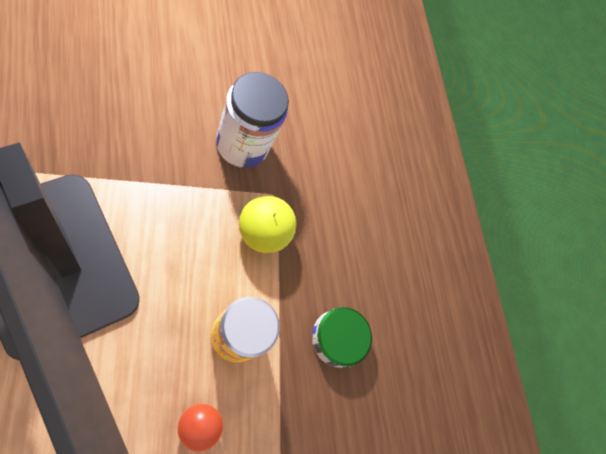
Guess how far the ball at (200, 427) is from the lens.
60.3 cm
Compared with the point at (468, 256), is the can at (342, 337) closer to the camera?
yes
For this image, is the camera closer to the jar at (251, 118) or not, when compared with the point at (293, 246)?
yes
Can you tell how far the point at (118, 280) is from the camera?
67.3 cm
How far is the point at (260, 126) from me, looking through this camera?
67.0 cm
